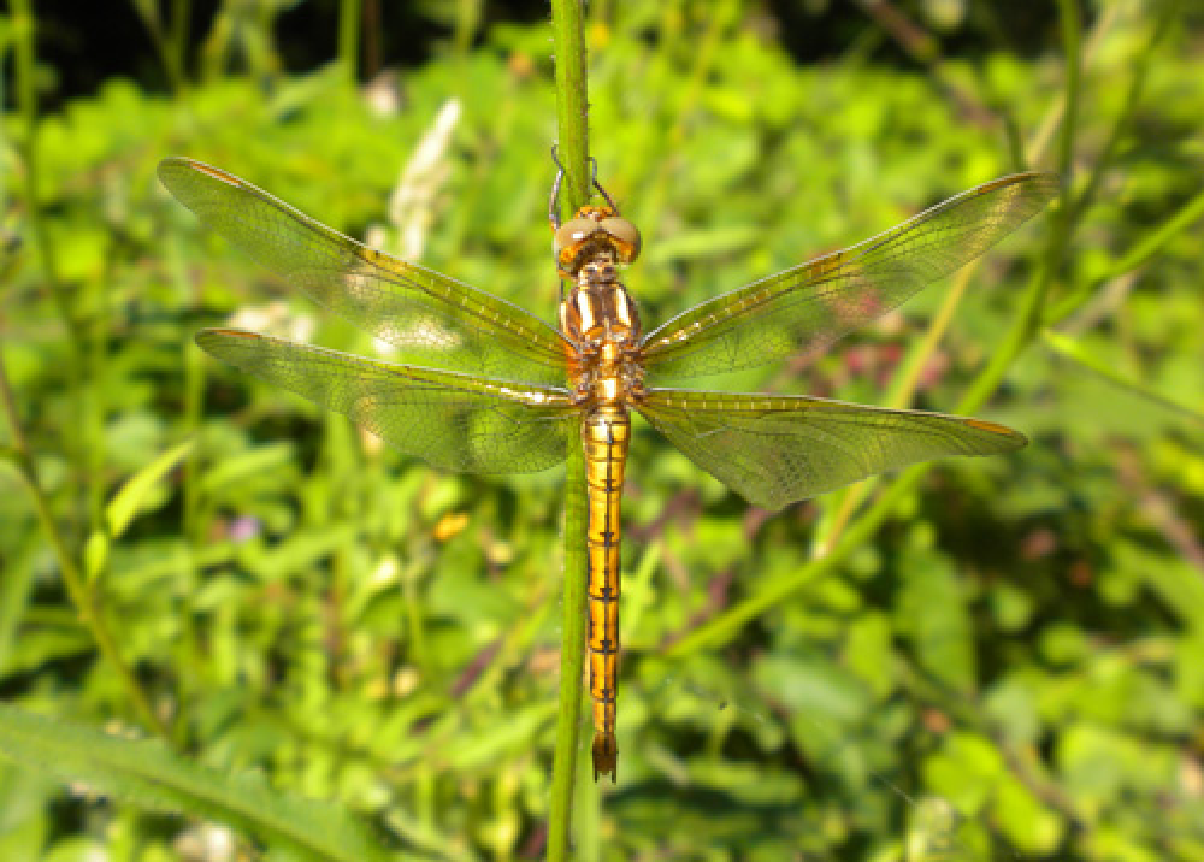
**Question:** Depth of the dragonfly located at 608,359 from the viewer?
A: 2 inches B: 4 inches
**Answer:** B

